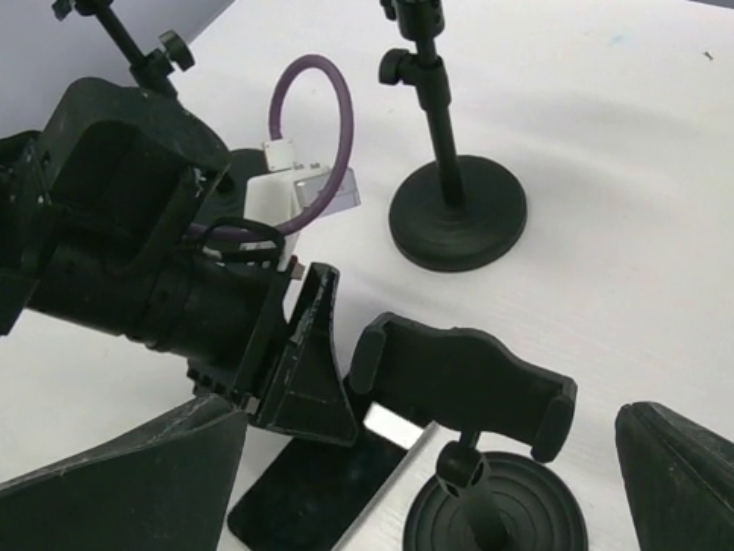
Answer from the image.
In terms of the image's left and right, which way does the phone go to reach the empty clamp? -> right
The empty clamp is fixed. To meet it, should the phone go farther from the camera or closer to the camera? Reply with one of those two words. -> closer
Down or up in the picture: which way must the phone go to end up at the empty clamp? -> up
